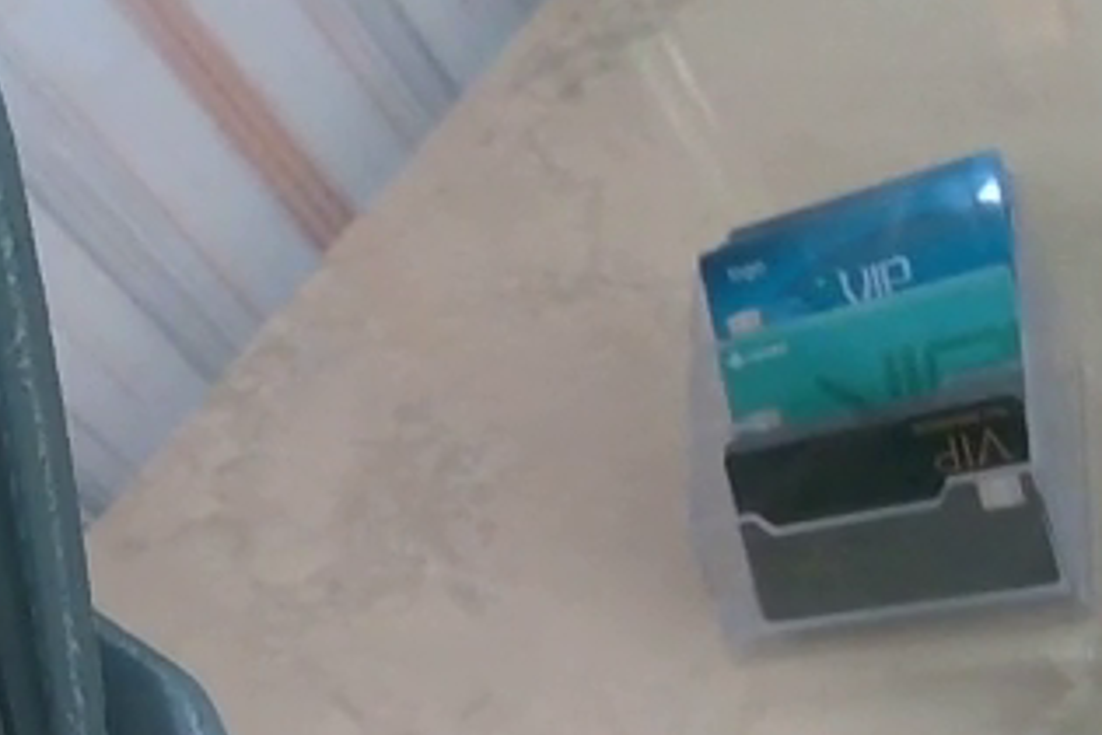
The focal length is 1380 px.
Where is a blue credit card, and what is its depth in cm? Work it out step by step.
Position in the image: (855, 358)
Endpoints: (726, 394), (1016, 316)
Apparent size = √((1016 − 726)² + (394 − 316)²) = 300 px
True size ≈ 8.7 cm
Distance = focal length × true size ÷ apparent size = 1380 × 8.7 ÷ 300 = 40.0 cm
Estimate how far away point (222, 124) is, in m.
0.785
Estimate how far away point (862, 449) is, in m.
0.399
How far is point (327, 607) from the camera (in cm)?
58.0
